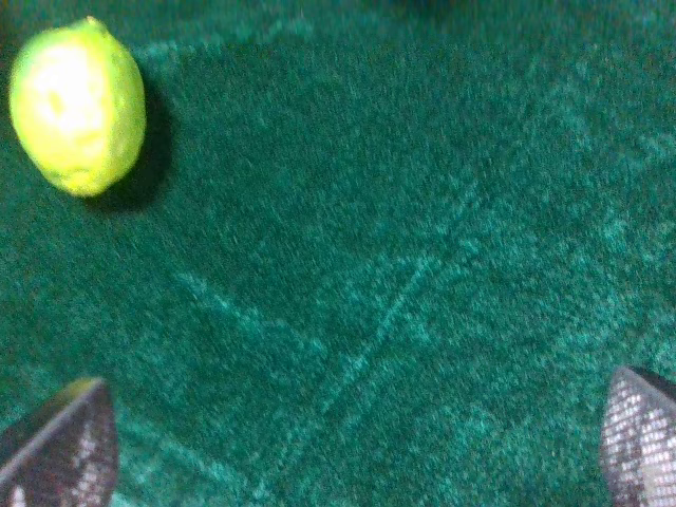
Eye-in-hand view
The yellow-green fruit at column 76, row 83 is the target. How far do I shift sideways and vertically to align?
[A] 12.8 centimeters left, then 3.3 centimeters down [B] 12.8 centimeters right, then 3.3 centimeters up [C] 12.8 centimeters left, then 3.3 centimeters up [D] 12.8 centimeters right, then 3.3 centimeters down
[C]

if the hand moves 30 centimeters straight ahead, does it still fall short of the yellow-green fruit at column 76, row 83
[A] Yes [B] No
[B]

